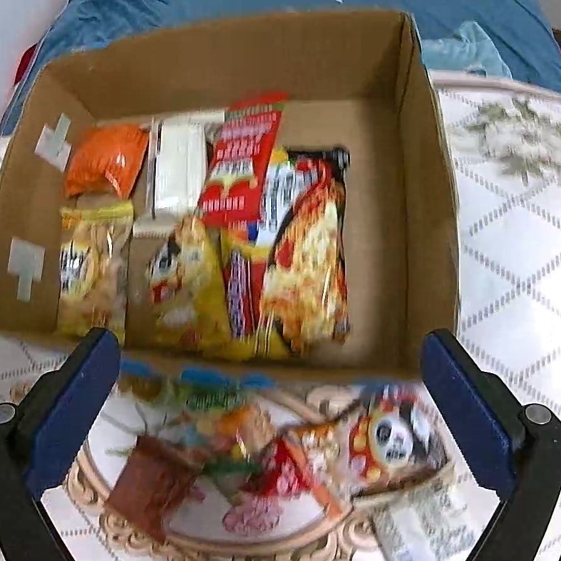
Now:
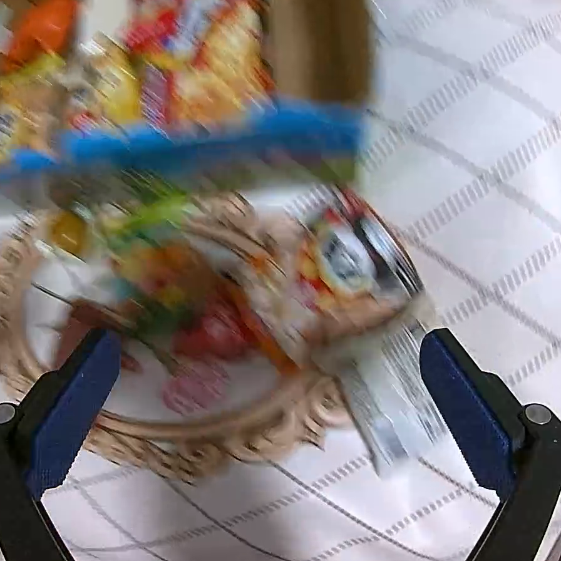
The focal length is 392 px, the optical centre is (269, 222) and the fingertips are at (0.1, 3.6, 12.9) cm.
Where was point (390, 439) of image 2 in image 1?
out of view
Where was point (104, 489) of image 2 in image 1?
out of view
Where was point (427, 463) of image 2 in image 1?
out of view
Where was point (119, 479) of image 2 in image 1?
out of view
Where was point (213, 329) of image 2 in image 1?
[272, 475]
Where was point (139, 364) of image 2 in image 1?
[204, 494]
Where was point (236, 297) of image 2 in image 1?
[295, 455]
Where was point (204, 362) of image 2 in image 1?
[261, 499]
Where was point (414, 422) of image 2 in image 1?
[427, 550]
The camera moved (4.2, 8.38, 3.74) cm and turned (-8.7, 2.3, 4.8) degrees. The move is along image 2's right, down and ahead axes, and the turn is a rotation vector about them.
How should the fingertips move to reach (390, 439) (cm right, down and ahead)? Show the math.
Match in image 1: out of view, so can't triangulate
Depth ≈ 19.9 cm
Right of the camera ≈ 7.2 cm
Down from the camera ≈ 12.9 cm
From the fingertips = (right, down, depth) − fingertips = (7.2, 12.9, 19.9) − (0.1, 3.6, 12.9) = (7.1, 9.3, 7.0) cm
Between the fingers? no
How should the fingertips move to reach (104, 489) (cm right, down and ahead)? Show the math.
Match in image 1: out of view, so can't triangulate
Depth ≈ 19.6 cm
Right of the camera ≈ -10.9 cm
Down from the camera ≈ 17.7 cm
From the fingertips = (right, down, depth) − fingertips = (-10.9, 17.7, 19.6) − (0.1, 3.6, 12.9) = (-11.0, 14.1, 6.7) cm
Between the fingers? no
